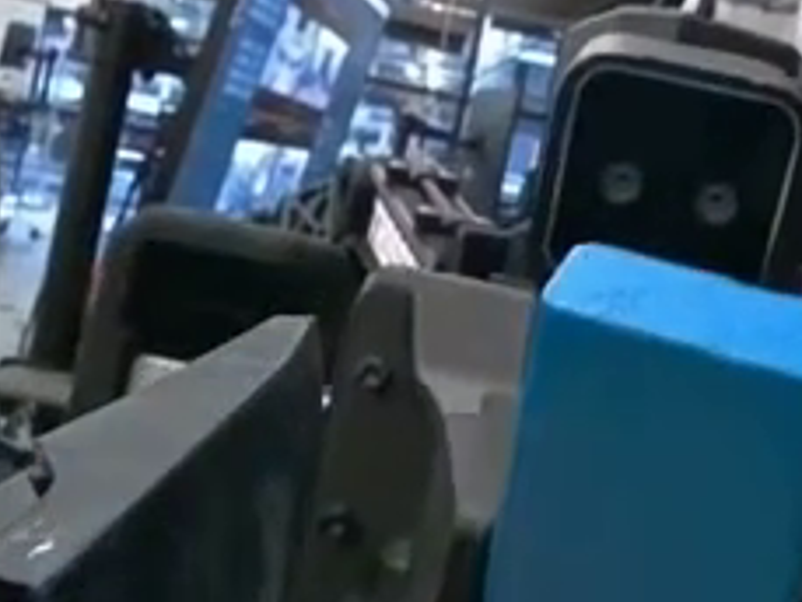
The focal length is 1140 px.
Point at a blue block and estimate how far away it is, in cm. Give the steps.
Position in the image: (698, 379)
Endpoints: (503, 518), (801, 597)
Apparent size = √((801 - 503)² + (597 - 518)²) = 308 px
Physical size ≈ 2.8 cm
Distance from the camera = focal length × physical size / apparent size = 1140 × 2.8 / 308 = 10.4 cm
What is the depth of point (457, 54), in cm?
507.7
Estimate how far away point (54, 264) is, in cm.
113.0
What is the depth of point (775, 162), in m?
0.211
